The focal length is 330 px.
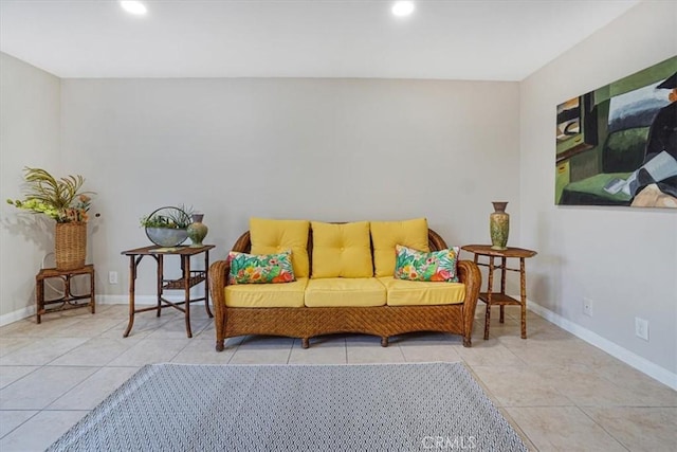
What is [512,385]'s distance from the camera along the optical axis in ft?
6.58

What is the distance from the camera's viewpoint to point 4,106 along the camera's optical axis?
300cm

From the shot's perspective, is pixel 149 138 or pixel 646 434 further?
pixel 149 138

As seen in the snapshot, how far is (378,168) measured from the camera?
139 inches

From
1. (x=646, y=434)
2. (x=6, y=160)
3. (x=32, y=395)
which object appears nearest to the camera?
(x=646, y=434)

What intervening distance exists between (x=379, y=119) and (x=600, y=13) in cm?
189

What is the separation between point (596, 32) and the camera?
256 cm

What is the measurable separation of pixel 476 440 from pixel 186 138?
11.8 feet

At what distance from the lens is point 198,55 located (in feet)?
9.86

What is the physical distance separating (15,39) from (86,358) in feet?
8.84

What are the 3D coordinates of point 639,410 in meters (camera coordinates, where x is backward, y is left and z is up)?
(-1.76, -1.62, -0.99)

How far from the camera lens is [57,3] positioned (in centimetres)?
228

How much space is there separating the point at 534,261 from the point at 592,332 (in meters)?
0.89

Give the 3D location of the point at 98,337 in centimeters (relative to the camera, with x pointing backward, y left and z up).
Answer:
(-273, 200, -93)

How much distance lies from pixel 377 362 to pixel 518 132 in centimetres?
289

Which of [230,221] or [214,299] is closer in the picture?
[214,299]

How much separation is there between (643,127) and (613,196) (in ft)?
1.60

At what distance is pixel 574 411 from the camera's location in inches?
69.2

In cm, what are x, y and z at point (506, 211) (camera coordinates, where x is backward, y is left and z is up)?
(-356, -182, 16)

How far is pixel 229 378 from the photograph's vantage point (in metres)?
2.09

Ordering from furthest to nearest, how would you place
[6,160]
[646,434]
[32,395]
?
[6,160] > [32,395] > [646,434]

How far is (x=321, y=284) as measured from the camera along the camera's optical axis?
8.86 ft

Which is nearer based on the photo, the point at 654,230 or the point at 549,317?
the point at 654,230
